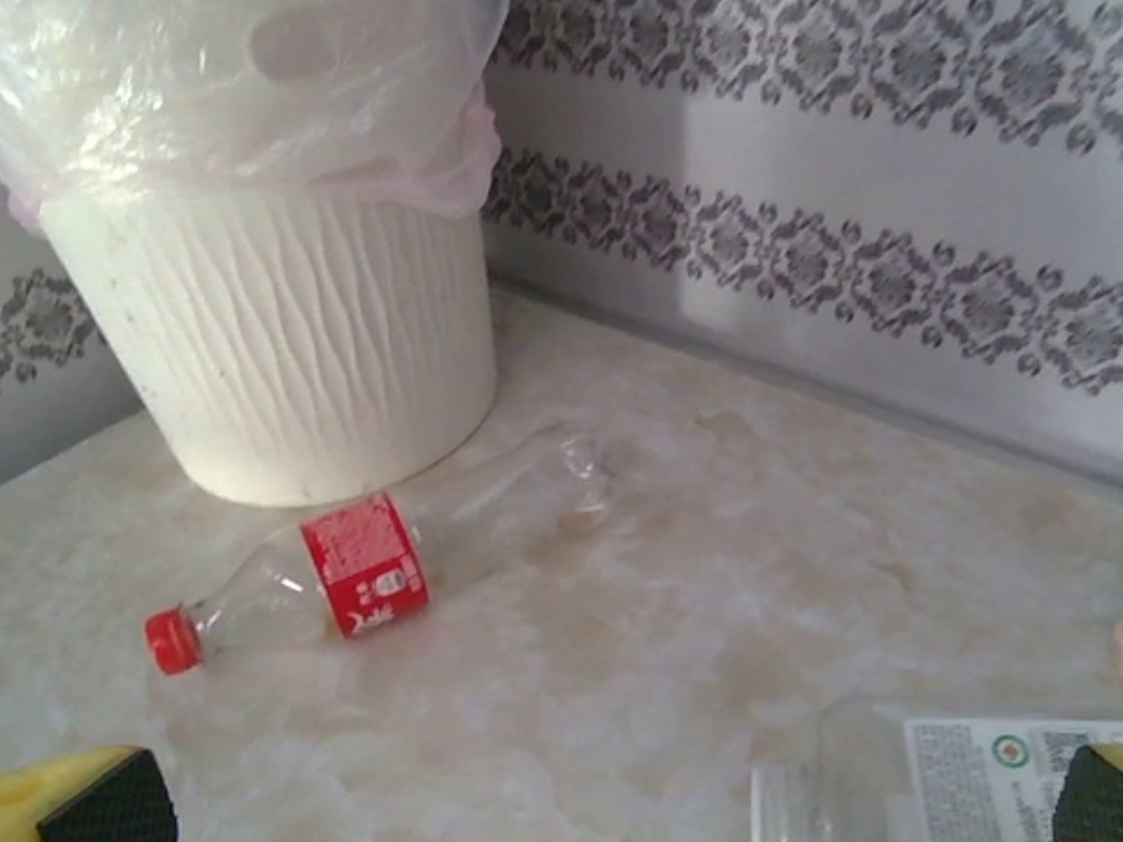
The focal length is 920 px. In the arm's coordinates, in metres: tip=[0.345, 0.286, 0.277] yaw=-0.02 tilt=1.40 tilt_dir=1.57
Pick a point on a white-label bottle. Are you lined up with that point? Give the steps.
White-label bottle: pixel (961, 812)
Where the gripper would land if lowered vertically: below the picture
Gap right in the picture: about 0.100 m
Gap up in the picture: about 0.125 m
Picture right, in the arm's axes = (cos(yaw), sin(yaw)) = (cos(-0.02), sin(-0.02)) = (1.000, -0.020)
Picture up, in the arm's axes = (-sin(yaw), cos(yaw)) = (0.020, 1.000)
Move = gap right * picture right + gap up * picture up = 0.100 * (1.000, -0.020) + 0.125 * (0.020, 1.000) = (0.103, 0.123) m
Target = tip + move = (0.345, 0.286) + (0.103, 0.123) = (0.448, 0.409) m
Distance to move = sqrt(0.103^2 + 0.123^2) = 0.160 m
Lined up (within 0.02 m)? 0.160 >= 0.02, so no
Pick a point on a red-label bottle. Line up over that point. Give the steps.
Red-label bottle: pixel (331, 575)
Where the gripper would land if lowered vertically: below the picture
Gap right in the picture: about -0.148 m
Gap up in the picture: about 0.252 m
Picture right, in the arm's axes = (cos(yaw), sin(yaw)) = (cos(-0.02), sin(-0.02)) = (1.000, -0.020)
Picture up, in the arm's axes = (-sin(yaw), cos(yaw)) = (0.020, 1.000)
Move = gap right * picture right + gap up * picture up = -0.148 * (1.000, -0.020) + 0.252 * (0.020, 1.000) = (-0.143, 0.255) m
Target = tip + move = (0.345, 0.286) + (-0.143, 0.255) = (0.202, 0.541) m
Distance to move = sqrt((-0.143)^2 + 0.255^2) = 0.292 m
Lined up before moving (within 0.02 m)? 0.292 >= 0.02, so no
